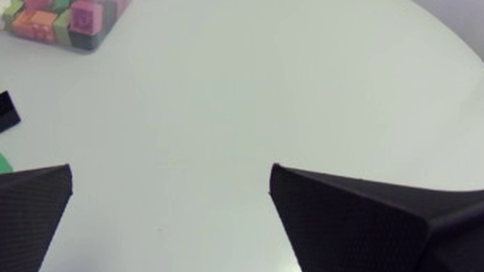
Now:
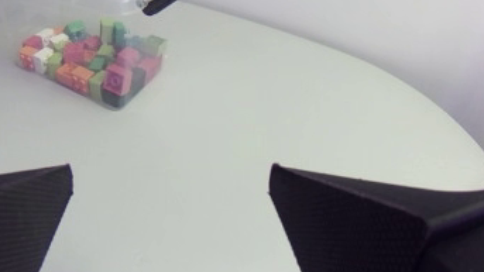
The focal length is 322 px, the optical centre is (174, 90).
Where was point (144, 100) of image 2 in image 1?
[118, 36]
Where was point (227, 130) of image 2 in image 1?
[223, 55]
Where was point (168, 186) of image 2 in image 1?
[170, 133]
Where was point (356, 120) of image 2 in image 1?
[355, 31]
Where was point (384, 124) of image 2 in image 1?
[384, 34]
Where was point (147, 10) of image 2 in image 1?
out of view
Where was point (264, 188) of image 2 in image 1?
[278, 117]
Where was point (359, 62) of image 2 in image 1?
out of view
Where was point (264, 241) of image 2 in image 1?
hidden
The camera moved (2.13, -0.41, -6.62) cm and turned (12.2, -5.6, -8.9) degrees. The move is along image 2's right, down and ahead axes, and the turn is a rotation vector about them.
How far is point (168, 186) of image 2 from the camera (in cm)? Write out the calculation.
Same point in image 1: (170, 133)
Lens distortion: small
Without the rotation = (170, 133) rotated by (-12.2, 5.6, 8.9) degrees = (190, 207)
Shift in x = 190 − 168 = 22 px
Pixels from centre = 190 − 174 = 16 px
Depth = (focal length × move right − pixels from centre × move ahead) / shift = (322 × 2.13 − 16 × (-6.62)) / 22 = (685.86 − (-105.92)) / 22 = 791.78 / 22 = 36.0 cm
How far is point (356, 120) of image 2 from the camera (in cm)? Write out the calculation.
Same point in image 1: (355, 31)
Lens distortion: too large to triangulate
Depth ≈ 48.5 cm
